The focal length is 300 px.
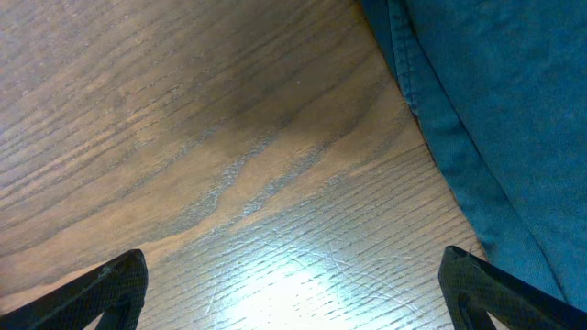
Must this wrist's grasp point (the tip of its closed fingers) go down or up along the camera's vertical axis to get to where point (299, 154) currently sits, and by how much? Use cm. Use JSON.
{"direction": "up", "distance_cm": 4.0}

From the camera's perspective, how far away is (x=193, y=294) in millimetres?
181

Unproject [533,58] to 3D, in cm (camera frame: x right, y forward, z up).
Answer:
(12.5, 15.1, 5.4)

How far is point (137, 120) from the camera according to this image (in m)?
0.179

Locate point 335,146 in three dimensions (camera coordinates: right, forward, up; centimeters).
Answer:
(2.5, 16.7, 1.0)

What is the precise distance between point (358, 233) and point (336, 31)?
113 millimetres

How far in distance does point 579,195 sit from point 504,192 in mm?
35

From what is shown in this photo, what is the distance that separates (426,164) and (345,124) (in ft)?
0.163

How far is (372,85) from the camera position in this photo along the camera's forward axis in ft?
0.536

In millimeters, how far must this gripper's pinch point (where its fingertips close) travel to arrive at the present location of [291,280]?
86

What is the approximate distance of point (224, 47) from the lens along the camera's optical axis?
0.562 ft

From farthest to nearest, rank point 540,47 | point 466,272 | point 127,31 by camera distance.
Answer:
point 127,31
point 540,47
point 466,272

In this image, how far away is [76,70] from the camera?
0.182 meters

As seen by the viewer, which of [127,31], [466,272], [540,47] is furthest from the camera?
[127,31]

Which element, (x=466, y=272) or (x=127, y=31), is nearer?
(x=466, y=272)

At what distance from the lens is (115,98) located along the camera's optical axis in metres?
0.180

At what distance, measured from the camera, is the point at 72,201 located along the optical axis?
0.187 m

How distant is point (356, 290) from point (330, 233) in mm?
36

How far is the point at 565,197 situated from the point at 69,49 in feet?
0.964

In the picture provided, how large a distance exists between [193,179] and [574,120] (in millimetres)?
207

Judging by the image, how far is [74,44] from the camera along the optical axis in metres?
0.181

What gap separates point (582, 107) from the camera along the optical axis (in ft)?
0.491

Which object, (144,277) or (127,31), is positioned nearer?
(144,277)

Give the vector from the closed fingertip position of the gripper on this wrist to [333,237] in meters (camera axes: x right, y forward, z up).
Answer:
(0.024, 0.075, -0.007)

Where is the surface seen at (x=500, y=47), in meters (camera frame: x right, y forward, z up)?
(0.109, 0.153, 0.061)

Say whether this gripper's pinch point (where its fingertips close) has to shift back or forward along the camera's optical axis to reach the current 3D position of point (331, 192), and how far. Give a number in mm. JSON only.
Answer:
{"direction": "forward", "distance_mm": 74}

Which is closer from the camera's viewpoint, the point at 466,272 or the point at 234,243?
the point at 466,272
